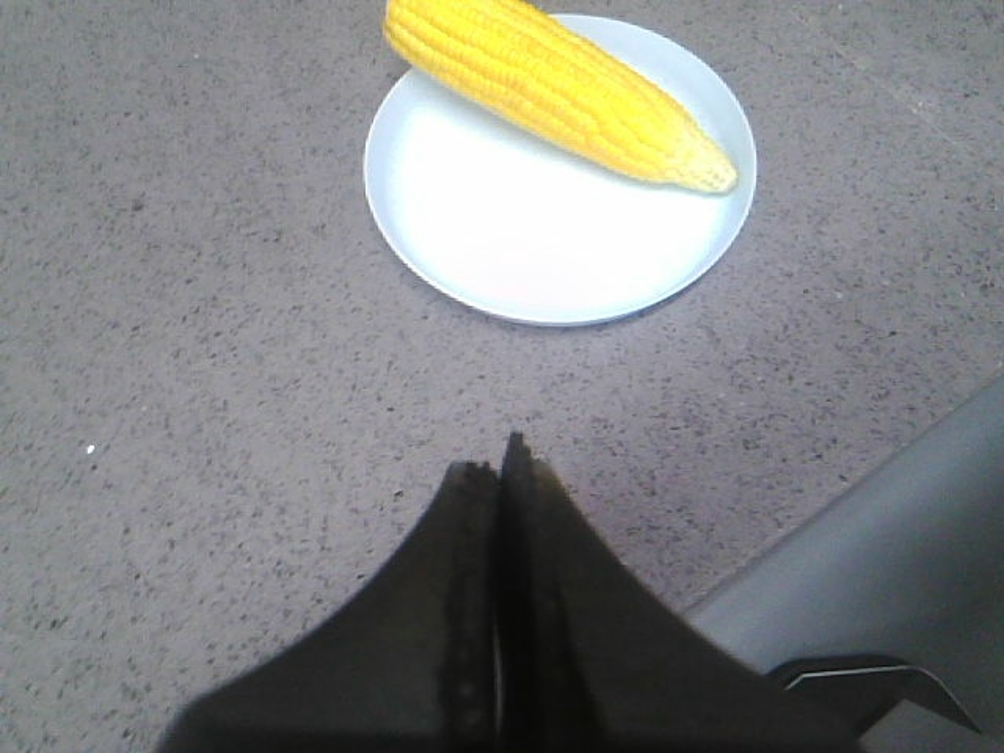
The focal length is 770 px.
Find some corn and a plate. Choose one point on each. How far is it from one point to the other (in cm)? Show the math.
Corn: pixel (499, 54), depth ≈ 34.9 cm
Plate: pixel (524, 231), depth ≈ 36.2 cm
Offset in the image plane ≈ 7.9 cm
Depth offset = 36.2 - 34.9 = 1.3 cm
Straight-line distance = sqrt(offset in the image plane^2 + depth offset^2) = sqrt(7.9^2 + 1.3^2) = 8.0 cm
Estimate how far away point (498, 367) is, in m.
0.334
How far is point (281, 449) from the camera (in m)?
0.321
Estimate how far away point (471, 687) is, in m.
0.067
